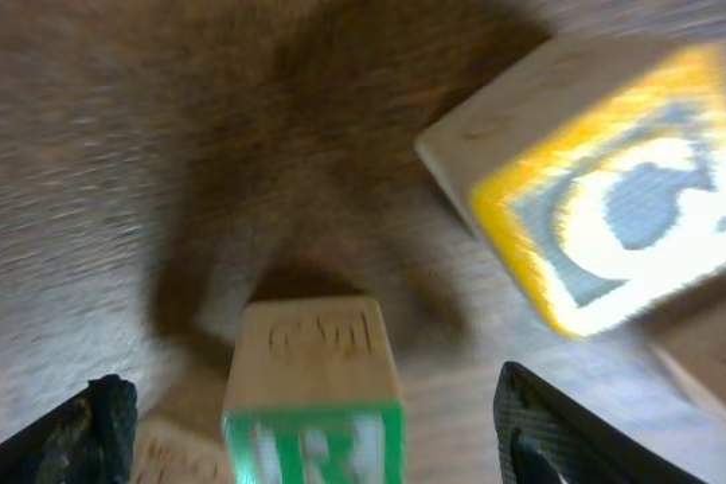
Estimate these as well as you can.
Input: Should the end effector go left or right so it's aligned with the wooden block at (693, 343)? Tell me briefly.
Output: right
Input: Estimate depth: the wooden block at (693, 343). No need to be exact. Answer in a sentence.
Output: The camera is 9 centimeters from the wooden block at (693, 343).
